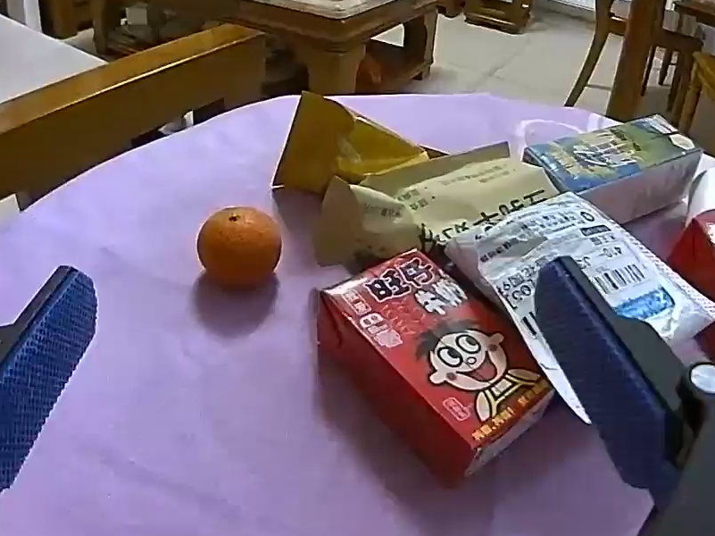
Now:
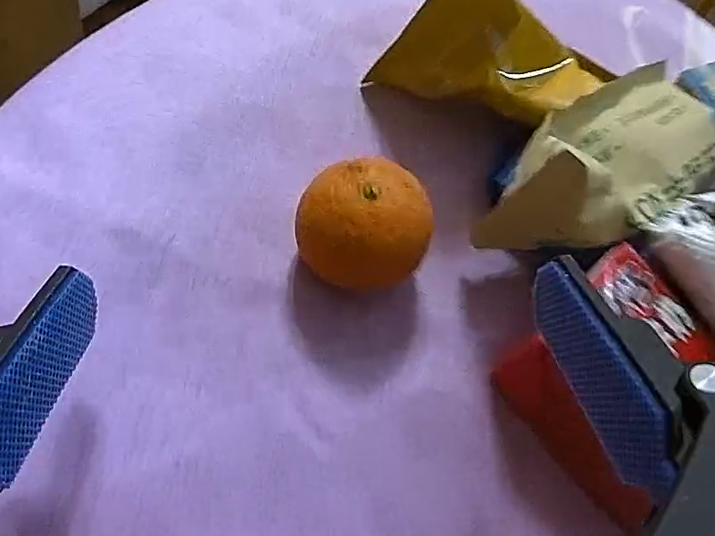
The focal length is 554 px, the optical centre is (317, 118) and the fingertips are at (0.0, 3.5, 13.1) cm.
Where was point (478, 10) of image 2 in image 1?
[330, 124]
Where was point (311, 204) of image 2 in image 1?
[205, 229]
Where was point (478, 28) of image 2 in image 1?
[333, 137]
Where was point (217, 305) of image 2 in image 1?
[149, 290]
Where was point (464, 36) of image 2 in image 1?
[327, 144]
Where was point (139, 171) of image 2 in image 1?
[121, 224]
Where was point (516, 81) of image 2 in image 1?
[364, 166]
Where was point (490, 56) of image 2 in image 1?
[340, 153]
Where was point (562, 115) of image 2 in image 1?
[380, 178]
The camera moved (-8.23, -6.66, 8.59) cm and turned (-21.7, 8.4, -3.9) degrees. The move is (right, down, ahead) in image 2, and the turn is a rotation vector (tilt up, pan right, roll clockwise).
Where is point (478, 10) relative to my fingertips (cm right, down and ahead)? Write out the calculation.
In image 1: (330, 124)
Lens distortion: small
With the camera's turn undone = (330, 124) rotated by (21.7, -8.4, 3.9) degrees = (253, -99)
Disparity in x = 253 − 478 = -225 px
Pixels from centre = 253 − 317 = -64 px
Depth = (focal length × move right − pixels from centre × move ahead) ÷ disparity = (554 × (-8.23) − (-64) × 8.59) ÷ (-225) = (-4559.42 − (-549.76)) ÷ (-225) = -4009.66 ÷ (-225) = 17.8 cm
Right of the camera ≈ 5.4 cm
Down from the camera ≈ -3.6 cm
Offset = (right, down, depth) − fingertips = (5.4, -3.6, 17.8) − (0.0, 3.5, 13.1) = (5.4, -7.1, 4.7) cm
If I closed now, would that point be between the fingertips? no
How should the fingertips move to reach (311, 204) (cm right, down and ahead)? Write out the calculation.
In image 1: (205, 229)
Lens distortion: small
With the camera's turn undone = (205, 229) rotated by (21.7, -8.4, 3.9) degrees = (116, 5)
Disparity in y = 5 − 204 = -199 px
Pixels from centre = 5 − 118 = -113 px
Depth = (focal length × move down − pixels from centre × move ahead) ÷ disparity = (554 × (-6.66) − (-113) × 8.59) ÷ (-199) = (-3689.64 − (-970.67)) ÷ (-199) = -2718.97 ÷ (-199) = 13.7 cm
Right of the camera = (x − centre x) × depth ÷ focal length = (311 − 317) × 13.7 ÷ 554 = -0.1 cm
Down from the camera = (y − centre y) × depth ÷ focal length = (204 − 118) × 13.7 ÷ 554 = 2.1 cm
Offset = (right, down, depth) − fingertips = (-0.1, 2.1, 13.7) − (0.0, 3.5, 13.1) = (-0.1, -1.4, 0.6) cm
If I closed now, would that point be between the fingertips? maybe
